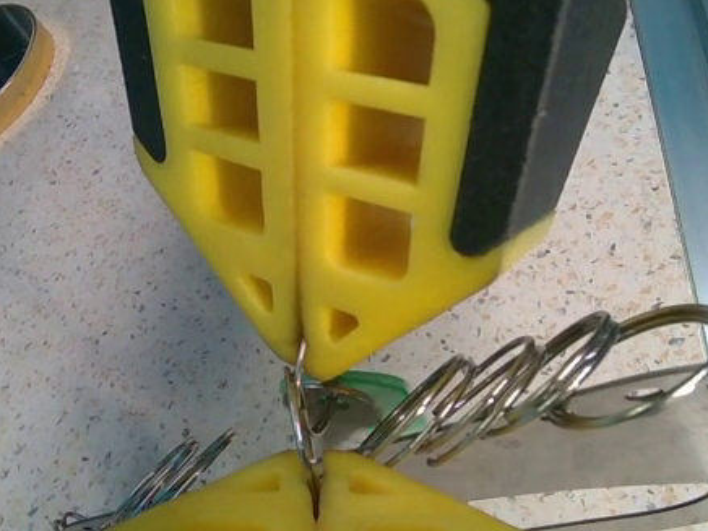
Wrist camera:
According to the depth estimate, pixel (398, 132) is 7.0 centimeters from the camera.
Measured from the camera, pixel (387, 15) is 6.5 centimeters away.
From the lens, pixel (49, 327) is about 30.6 centimeters away.
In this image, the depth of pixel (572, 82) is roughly 6.3 centimeters.
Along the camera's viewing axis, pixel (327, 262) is 7.7 centimeters out.
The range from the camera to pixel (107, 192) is 34.6 centimeters.
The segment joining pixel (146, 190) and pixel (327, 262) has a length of 28.5 centimeters.
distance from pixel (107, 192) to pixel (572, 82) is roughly 32.6 centimeters
